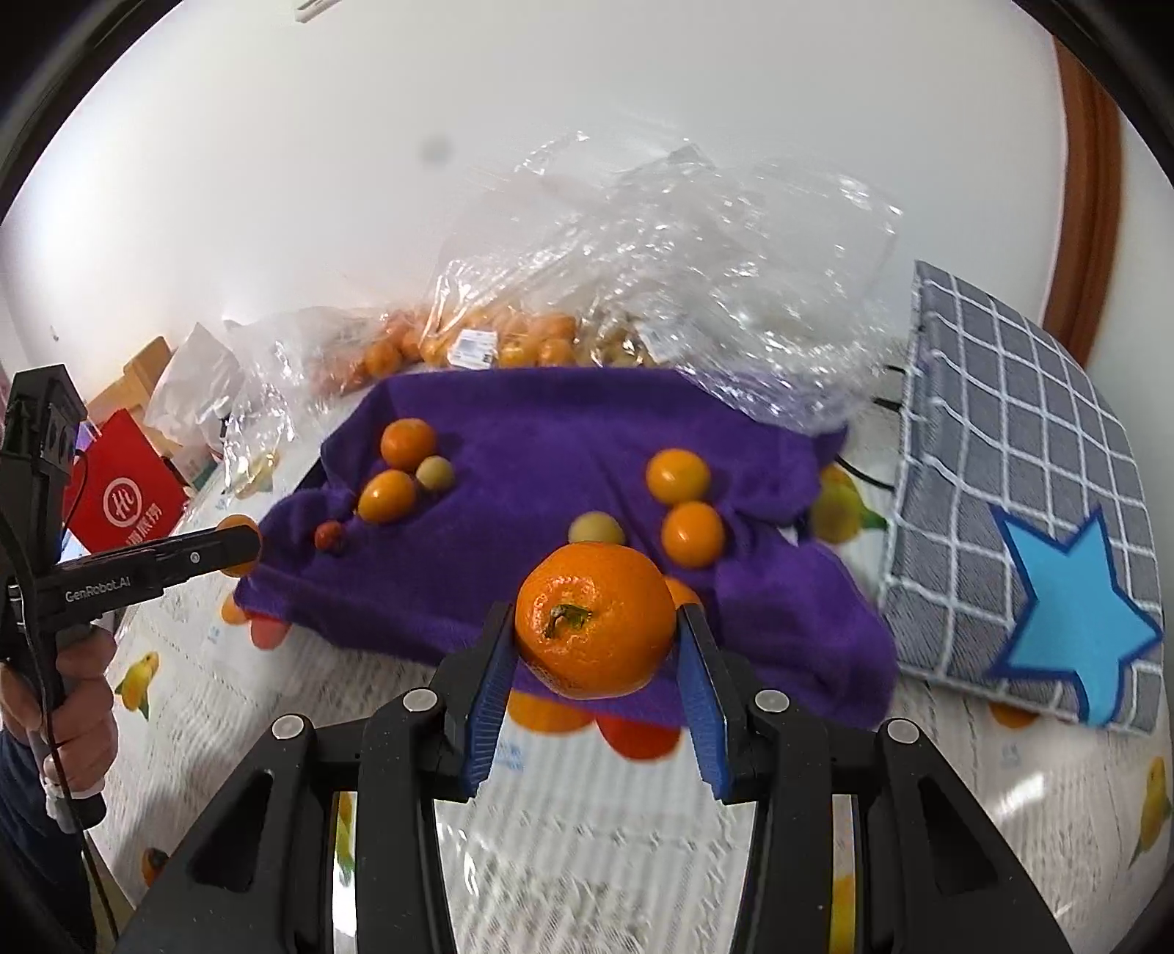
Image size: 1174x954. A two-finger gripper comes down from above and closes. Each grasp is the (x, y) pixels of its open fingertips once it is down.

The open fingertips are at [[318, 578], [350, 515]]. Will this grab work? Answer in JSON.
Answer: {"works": true}

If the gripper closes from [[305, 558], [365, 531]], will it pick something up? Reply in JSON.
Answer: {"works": false, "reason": "blocked"}

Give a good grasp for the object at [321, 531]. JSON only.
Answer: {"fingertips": [[327, 571], [346, 522]]}

